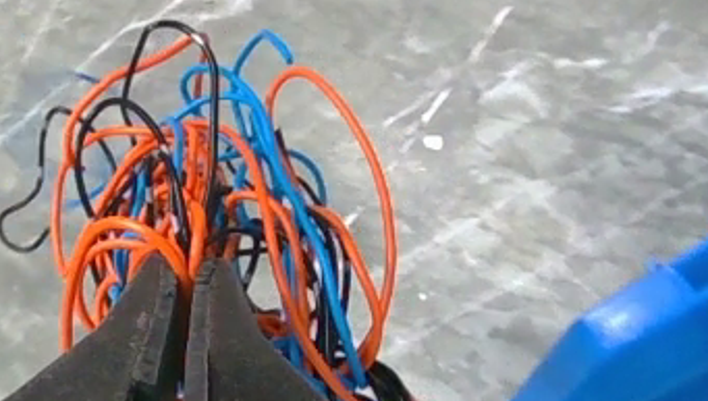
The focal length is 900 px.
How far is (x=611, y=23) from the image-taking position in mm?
347

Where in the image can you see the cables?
[221, 190]

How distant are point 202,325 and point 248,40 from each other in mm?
316

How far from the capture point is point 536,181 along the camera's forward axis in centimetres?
34.5

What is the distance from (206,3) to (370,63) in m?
0.096

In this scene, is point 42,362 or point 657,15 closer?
point 657,15

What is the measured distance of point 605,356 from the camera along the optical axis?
21.5cm

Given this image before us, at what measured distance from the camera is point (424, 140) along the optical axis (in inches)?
14.36

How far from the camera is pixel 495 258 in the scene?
1.128 ft

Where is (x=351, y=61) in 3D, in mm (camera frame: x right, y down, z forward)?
(-2, -60, 387)

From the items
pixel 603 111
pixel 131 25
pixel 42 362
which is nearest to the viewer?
pixel 603 111

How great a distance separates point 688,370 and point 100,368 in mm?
234

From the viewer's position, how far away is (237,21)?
415 millimetres

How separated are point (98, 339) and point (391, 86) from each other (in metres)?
0.286

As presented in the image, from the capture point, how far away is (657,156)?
33.1 centimetres

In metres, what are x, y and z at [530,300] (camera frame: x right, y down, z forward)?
(0.061, 0.035, 0.335)

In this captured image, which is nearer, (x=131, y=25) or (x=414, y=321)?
(x=414, y=321)

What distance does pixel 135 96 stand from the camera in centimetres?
42.9
